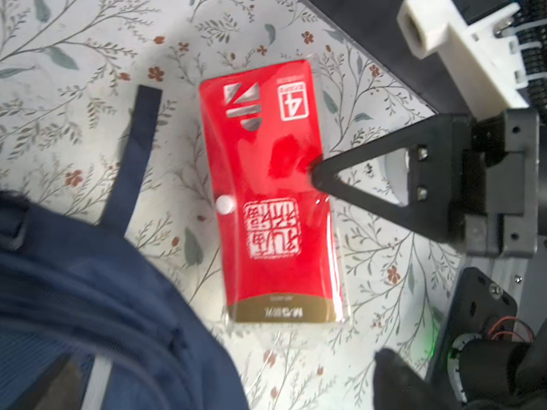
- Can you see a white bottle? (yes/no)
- No.
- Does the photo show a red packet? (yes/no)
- Yes.
